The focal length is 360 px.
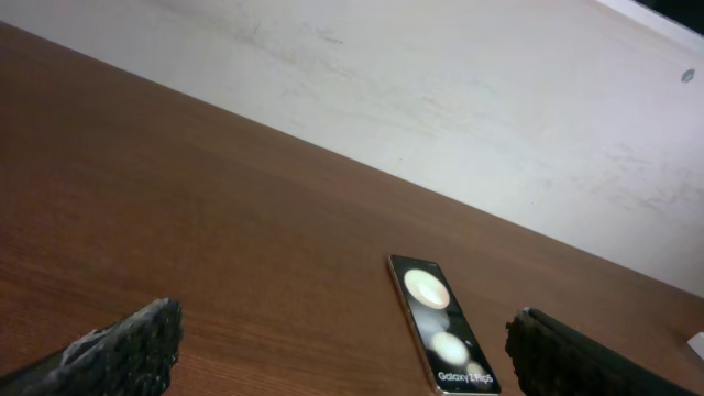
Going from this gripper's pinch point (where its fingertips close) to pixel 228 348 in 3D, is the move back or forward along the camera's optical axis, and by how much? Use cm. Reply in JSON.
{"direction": "forward", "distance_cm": 16.6}

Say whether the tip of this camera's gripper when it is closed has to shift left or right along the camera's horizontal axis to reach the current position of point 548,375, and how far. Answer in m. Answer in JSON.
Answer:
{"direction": "right", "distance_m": 0.046}

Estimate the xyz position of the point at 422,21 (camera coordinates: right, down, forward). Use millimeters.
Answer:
(104, -262, 525)

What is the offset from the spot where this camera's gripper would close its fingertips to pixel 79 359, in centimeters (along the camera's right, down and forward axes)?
(-4.9, -0.4, -3.1)

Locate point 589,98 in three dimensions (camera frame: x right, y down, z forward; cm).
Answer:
(38.1, -16.2, 57.0)

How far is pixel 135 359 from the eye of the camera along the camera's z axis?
0.077 metres

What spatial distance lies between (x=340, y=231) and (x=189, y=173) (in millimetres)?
190

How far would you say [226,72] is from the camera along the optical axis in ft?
1.857

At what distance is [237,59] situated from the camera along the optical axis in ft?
1.825

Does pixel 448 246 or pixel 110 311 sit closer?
pixel 110 311

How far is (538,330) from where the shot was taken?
0.281 ft

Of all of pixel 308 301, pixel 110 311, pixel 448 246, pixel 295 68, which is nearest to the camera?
pixel 110 311

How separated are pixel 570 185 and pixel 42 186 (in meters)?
0.748

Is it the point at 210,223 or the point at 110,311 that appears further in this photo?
the point at 210,223

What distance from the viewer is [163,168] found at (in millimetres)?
402

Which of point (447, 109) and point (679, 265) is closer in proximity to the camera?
point (447, 109)

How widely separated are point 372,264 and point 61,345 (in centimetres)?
27.8

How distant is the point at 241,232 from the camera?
1.204ft

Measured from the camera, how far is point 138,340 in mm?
77

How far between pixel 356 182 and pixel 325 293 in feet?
0.832

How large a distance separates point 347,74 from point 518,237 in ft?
1.346

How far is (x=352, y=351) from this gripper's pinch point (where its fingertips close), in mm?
227

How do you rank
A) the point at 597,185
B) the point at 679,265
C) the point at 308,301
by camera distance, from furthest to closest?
the point at 679,265 > the point at 597,185 > the point at 308,301

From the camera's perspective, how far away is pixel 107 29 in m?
0.539

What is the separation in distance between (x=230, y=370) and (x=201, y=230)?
0.147 m

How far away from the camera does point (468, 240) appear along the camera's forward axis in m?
0.551

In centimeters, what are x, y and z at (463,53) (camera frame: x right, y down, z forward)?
(16.9, -22.2, 54.4)
